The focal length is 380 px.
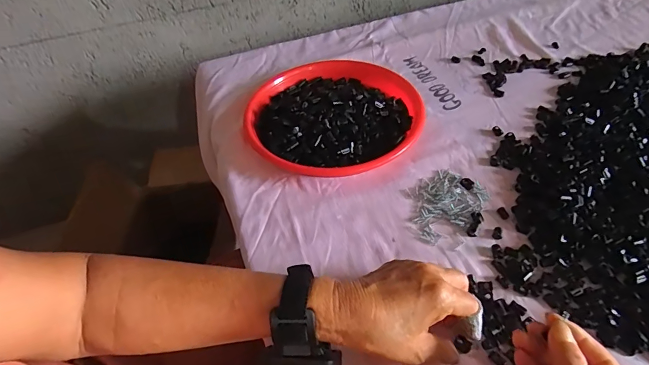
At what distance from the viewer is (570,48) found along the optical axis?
2.152ft

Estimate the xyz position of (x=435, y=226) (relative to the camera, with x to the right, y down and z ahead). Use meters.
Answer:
(0.128, 0.051, 0.436)

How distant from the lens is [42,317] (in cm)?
26.4

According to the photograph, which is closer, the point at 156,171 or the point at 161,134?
the point at 156,171

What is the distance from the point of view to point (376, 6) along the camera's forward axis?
38.00 inches

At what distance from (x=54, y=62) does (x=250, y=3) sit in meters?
0.432

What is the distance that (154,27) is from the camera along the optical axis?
811mm

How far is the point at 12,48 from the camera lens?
2.447 feet

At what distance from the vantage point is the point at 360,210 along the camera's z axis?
457 mm

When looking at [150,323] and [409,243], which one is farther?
[409,243]

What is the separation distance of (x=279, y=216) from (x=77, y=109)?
0.693m

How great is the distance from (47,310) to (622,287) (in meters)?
0.496

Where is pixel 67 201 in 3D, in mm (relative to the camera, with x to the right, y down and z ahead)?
(-596, 44, 879)

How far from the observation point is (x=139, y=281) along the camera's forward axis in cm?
29.7

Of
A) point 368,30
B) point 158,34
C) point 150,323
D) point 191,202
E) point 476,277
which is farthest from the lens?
point 191,202

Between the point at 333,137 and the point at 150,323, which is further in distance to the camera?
the point at 333,137

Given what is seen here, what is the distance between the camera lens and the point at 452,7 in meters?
0.780

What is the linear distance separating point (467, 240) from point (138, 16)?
77.3cm

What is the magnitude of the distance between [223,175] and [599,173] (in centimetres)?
47.0

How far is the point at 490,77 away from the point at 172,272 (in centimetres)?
55.5

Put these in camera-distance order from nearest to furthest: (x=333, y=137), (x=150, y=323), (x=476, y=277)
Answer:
(x=150, y=323)
(x=476, y=277)
(x=333, y=137)

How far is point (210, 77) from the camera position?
662 millimetres

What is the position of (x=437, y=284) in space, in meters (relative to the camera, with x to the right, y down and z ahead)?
(0.091, 0.081, 0.304)
